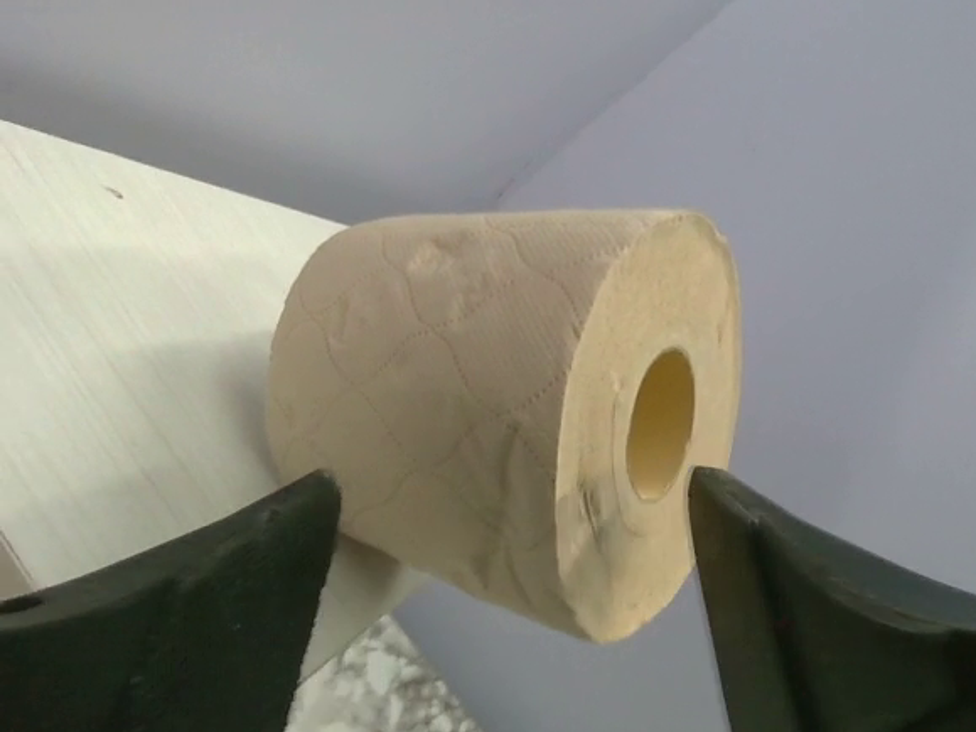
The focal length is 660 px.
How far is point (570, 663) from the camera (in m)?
0.772
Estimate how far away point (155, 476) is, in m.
0.170
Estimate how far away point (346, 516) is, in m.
0.170
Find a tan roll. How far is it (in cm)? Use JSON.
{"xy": [511, 383], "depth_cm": 13.6}
